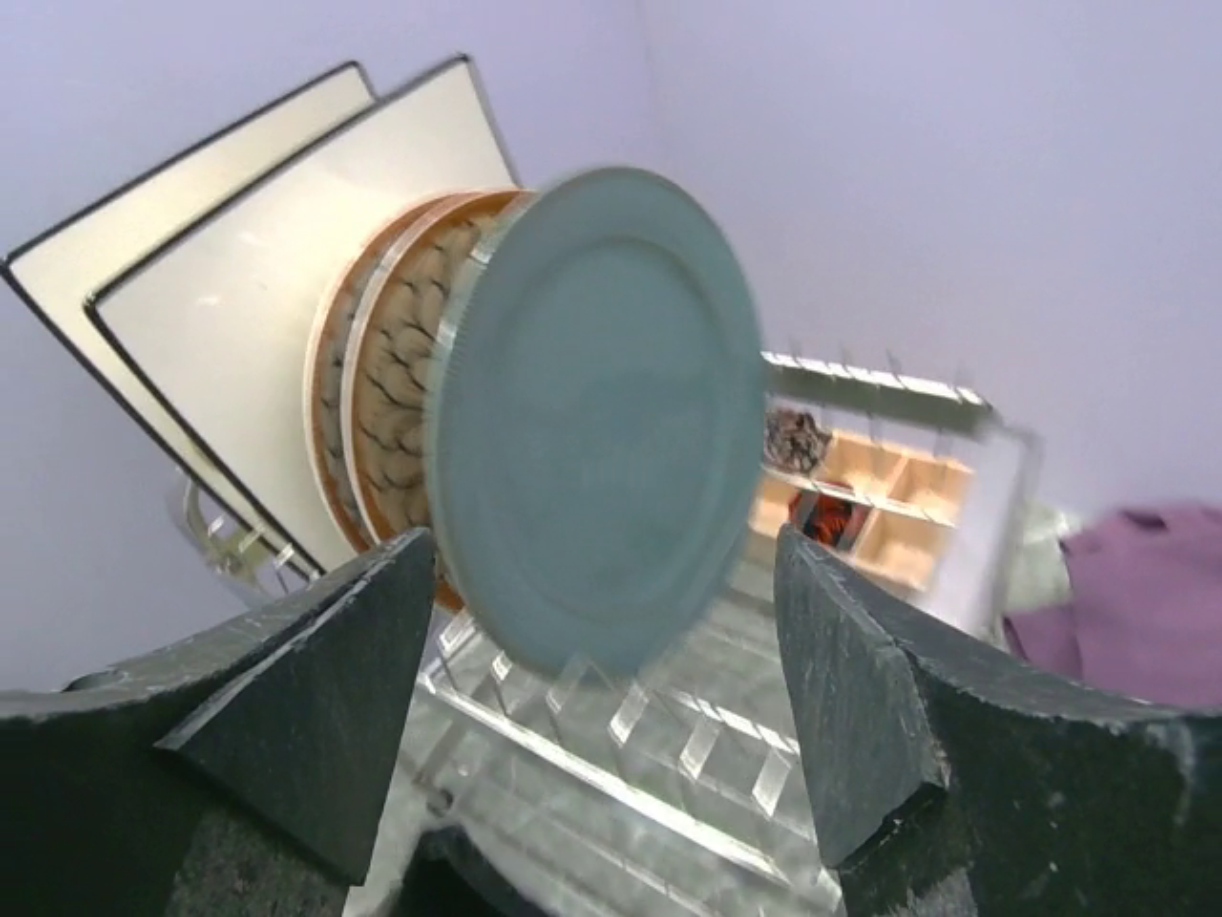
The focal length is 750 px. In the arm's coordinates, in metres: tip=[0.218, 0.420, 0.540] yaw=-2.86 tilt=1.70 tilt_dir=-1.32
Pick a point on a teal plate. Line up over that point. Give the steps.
Teal plate: at (596, 402)
Spot straight below the gripper: (712, 845)
Gap right in the image: about -0.028 m
Gap up in the image: about 0.157 m
Image right, in the arm's axes = (cos(yaw), sin(yaw)) = (cos(-2.86), sin(-2.86)) = (-0.961, -0.278)
Image up, in the arm's axes = (-sin(yaw), cos(yaw)) = (0.278, -0.961)
Move = gap right * image right + gap up * image up = -0.028 * (-0.961, -0.278) + 0.157 * (0.278, -0.961) = (0.071, -0.143) m
Target = tip + move = (0.218, 0.420) + (0.071, -0.143) = (0.289, 0.277) m
Distance to move = sqrt(0.071^2 + (-0.143)^2) = 0.160 m
Lined up to begin with (within 0.02 m)? 0.160 >= 0.02, so no
